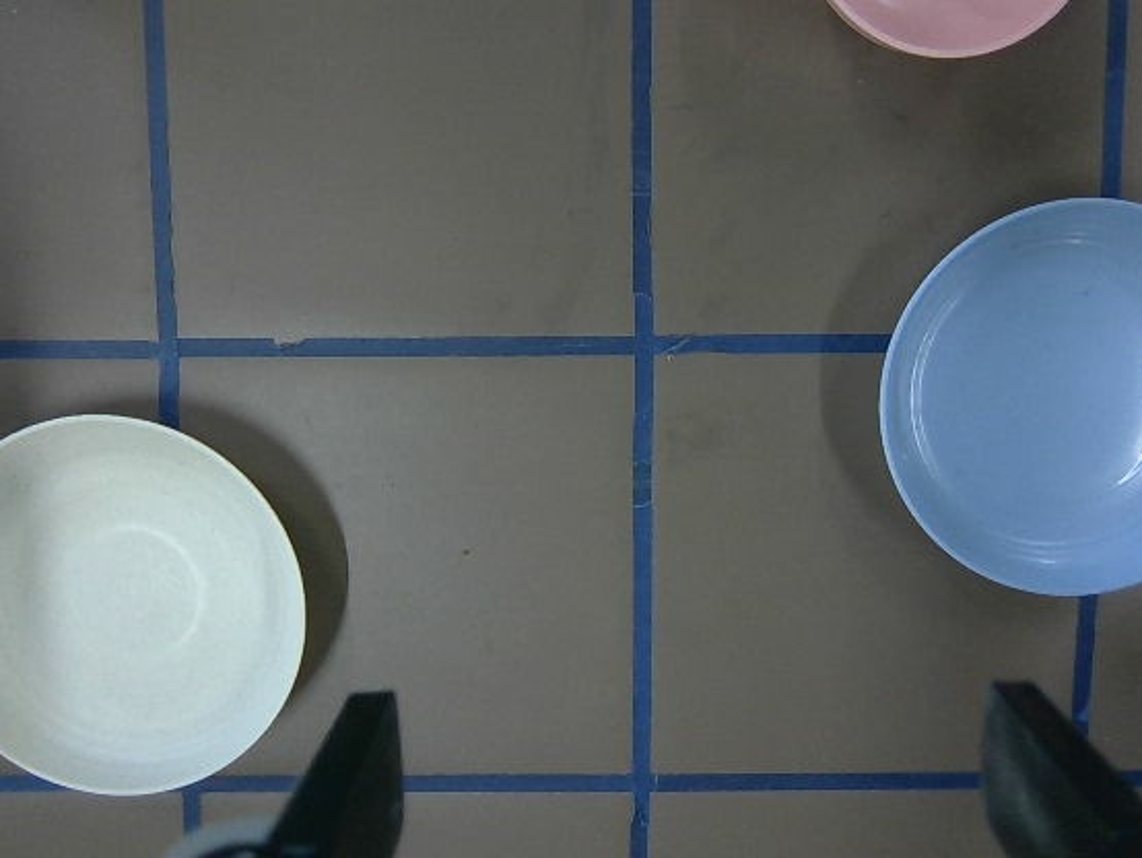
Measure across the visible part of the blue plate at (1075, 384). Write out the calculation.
Actual span ≈ 19.9 cm
Opposite edges: (1075, 199), (1075, 592)
Apparent span = 592 − 199 = 393 px
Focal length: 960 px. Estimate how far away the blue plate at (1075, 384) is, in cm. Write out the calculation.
Depth = focal length × actual span / apparent span = 960 × 19.9 / 393 = 48.6 cm
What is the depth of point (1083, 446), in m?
0.500
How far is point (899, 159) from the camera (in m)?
0.488
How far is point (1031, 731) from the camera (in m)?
0.130
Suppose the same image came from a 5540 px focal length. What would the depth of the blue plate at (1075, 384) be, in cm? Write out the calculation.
Depth = focal length × actual span / apparent span = 5540 × 19.9 / 393 = 280.5 cm
